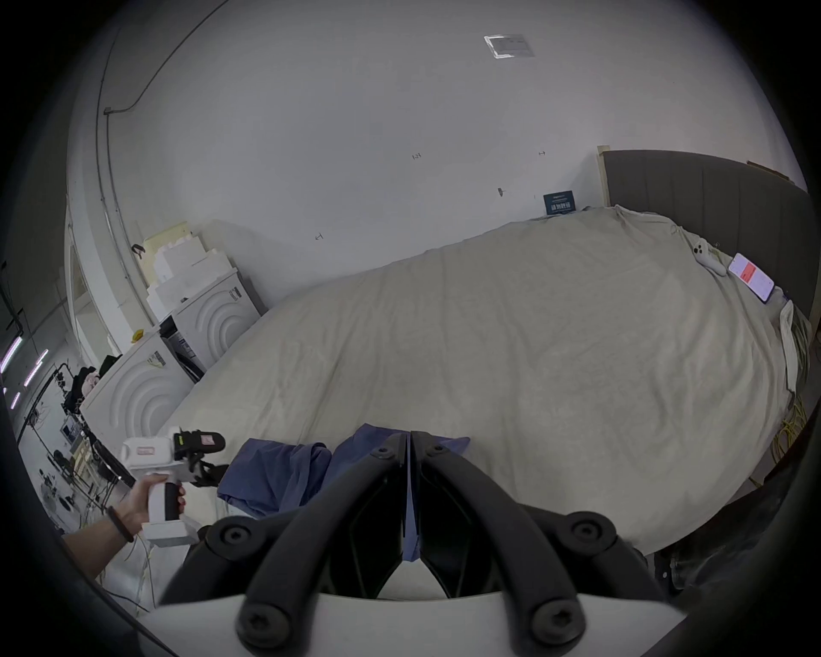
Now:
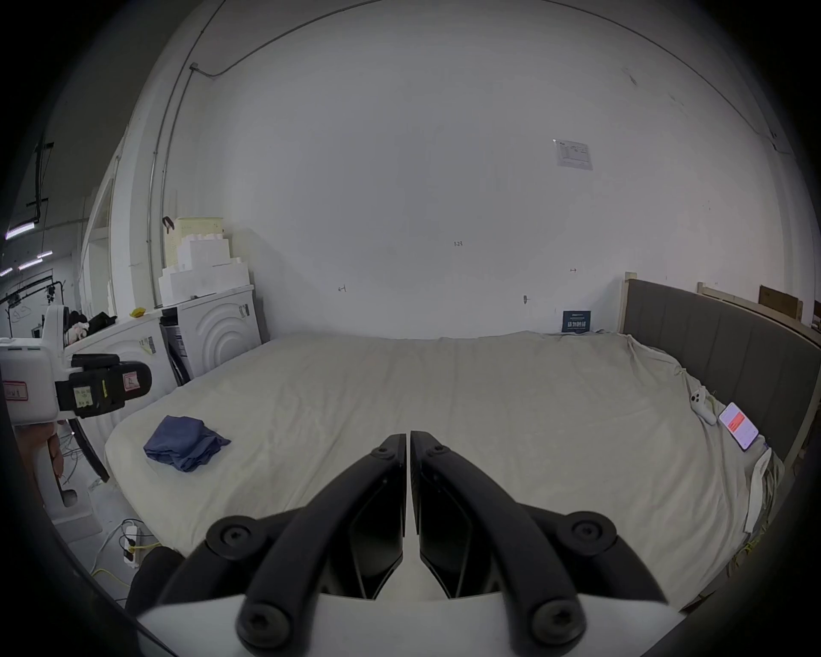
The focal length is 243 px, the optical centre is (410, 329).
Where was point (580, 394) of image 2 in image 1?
[574, 261]
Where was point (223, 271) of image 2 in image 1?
[203, 266]
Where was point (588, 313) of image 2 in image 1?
[569, 193]
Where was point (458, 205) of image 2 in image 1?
[404, 120]
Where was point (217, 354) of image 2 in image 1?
[222, 342]
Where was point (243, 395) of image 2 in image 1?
[251, 362]
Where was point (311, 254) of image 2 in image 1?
[279, 216]
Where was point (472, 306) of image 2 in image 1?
[449, 212]
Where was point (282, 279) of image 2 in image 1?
[260, 251]
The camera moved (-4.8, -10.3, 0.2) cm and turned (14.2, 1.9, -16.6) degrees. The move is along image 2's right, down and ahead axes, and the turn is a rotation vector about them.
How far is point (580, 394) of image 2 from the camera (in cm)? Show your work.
Same point in image 1: (574, 261)
Lens distortion: too large to triangulate
Estimated depth ≈ 58.4 cm
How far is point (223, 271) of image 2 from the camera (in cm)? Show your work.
Same point in image 1: (203, 266)
Lens distortion: too large to triangulate
Estimated depth ≈ 111.4 cm
